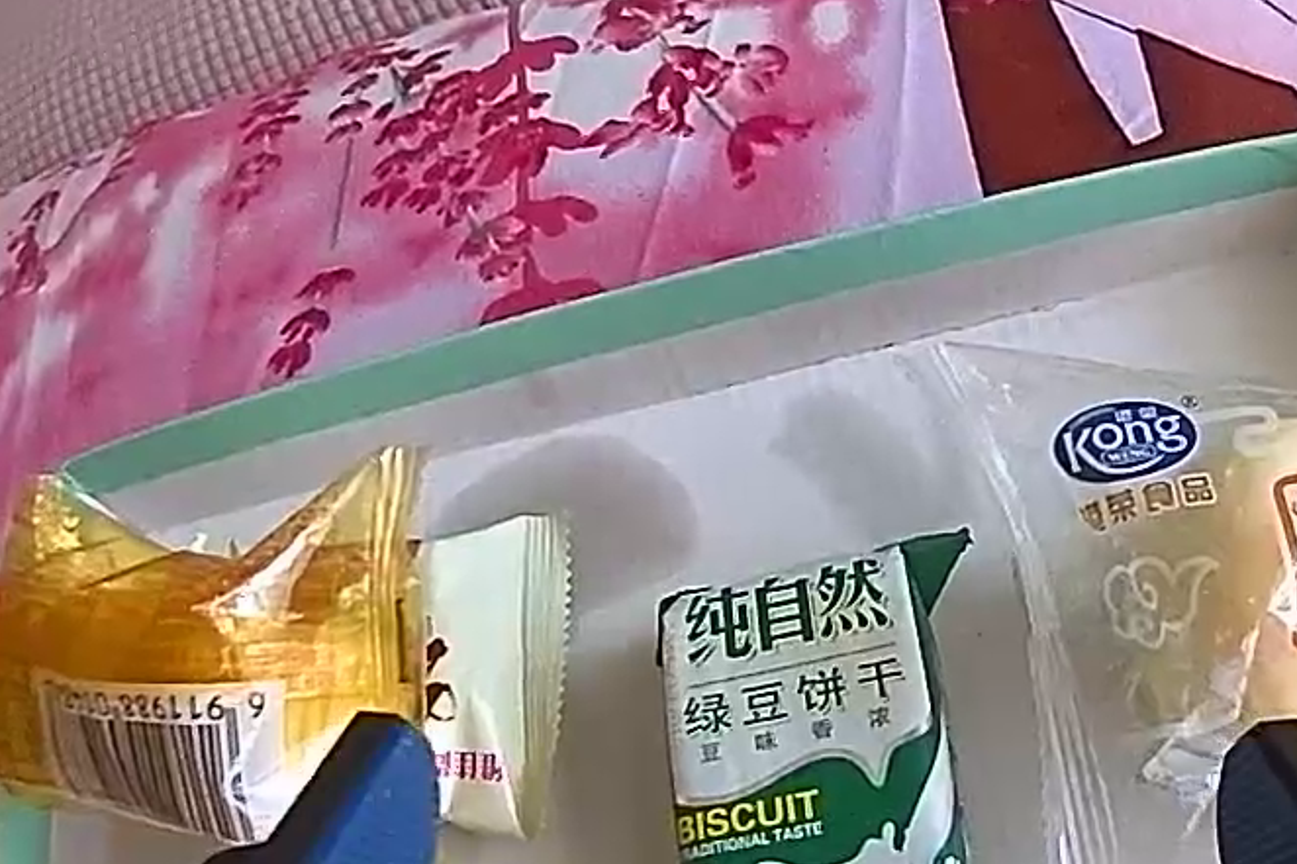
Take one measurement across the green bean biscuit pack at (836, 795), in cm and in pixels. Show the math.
Actual size ≈ 4.1 cm
Opposite edges: (679, 809), (954, 785)
Apparent size = √((954 − 679)² + (809 − 785)²) = 276 px
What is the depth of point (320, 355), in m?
0.274
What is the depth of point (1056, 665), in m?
0.158
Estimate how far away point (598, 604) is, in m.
0.223
